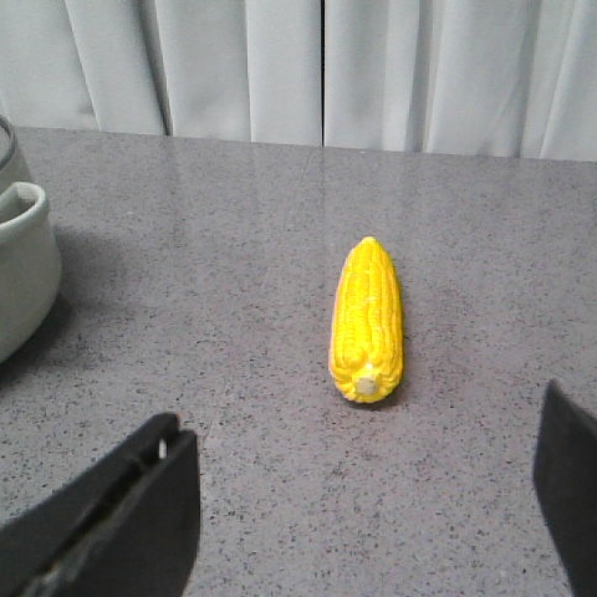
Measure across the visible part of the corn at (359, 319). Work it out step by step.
Physical span ≈ 4.7 cm
Opposite edges: (332, 319), (401, 319)
Span in the image = 401 - 332 = 69 px
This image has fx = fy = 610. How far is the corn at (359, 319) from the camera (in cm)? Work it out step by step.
Depth = focal length × physical span / span in the image = 610 × 4.7 / 69 = 41.6 cm
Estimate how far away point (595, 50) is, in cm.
66.6
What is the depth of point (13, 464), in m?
0.362
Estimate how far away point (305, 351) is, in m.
0.450
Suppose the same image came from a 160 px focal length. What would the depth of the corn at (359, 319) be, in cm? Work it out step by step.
Depth = focal length × physical span / span in the image = 160 × 4.7 / 69 = 10.9 cm
